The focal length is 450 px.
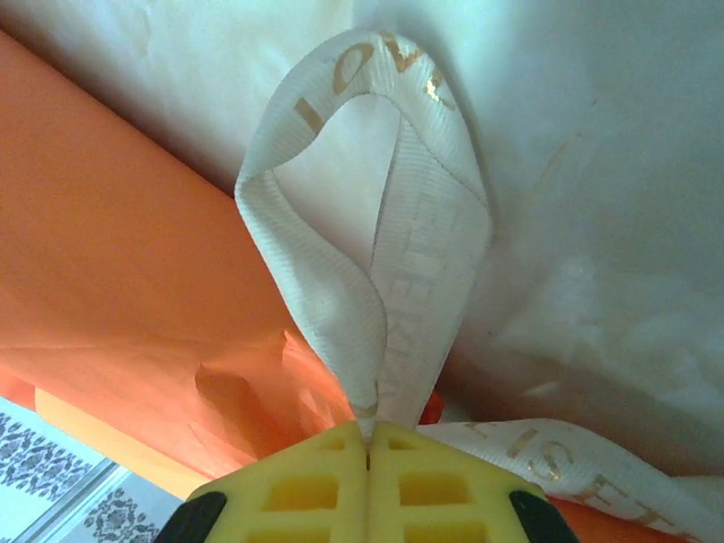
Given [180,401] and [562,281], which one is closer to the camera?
[562,281]

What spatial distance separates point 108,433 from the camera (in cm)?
13.9

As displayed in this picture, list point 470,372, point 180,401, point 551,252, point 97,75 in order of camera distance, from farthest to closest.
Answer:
1. point 97,75
2. point 470,372
3. point 180,401
4. point 551,252

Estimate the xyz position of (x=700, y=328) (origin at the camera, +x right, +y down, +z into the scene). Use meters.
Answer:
(0.059, 0.009, 0.076)

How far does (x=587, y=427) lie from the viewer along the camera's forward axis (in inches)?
4.46

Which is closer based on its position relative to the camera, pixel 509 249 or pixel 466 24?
pixel 466 24

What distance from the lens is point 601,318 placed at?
0.089 m

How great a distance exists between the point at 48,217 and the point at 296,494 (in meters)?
0.110

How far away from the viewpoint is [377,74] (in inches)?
3.19

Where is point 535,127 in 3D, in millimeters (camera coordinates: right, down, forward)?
(28, -25, 73)

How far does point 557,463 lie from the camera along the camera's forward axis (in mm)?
93

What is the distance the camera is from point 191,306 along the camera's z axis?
0.384 feet

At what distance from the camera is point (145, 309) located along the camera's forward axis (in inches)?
4.55

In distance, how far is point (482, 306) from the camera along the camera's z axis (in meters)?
0.110

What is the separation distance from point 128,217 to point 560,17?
0.396 ft

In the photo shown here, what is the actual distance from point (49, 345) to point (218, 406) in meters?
0.047

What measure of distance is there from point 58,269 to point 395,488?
0.107m

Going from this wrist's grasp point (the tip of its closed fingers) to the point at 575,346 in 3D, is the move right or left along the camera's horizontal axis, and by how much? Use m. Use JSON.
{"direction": "right", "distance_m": 0.047}

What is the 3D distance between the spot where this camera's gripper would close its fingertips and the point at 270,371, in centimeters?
3.5

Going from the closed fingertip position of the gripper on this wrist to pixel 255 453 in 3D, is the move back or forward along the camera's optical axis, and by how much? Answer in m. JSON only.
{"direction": "forward", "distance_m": 0.021}

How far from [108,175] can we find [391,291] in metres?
0.101

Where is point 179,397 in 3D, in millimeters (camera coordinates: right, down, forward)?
(-46, 30, 111)

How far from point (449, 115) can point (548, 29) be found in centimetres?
2.0

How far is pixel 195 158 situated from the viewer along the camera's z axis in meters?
0.159

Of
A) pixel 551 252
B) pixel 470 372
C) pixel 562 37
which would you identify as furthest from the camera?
pixel 470 372

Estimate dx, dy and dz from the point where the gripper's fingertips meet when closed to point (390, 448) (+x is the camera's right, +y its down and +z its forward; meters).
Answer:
(0.004, -0.005, -0.015)

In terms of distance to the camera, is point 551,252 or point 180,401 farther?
point 180,401
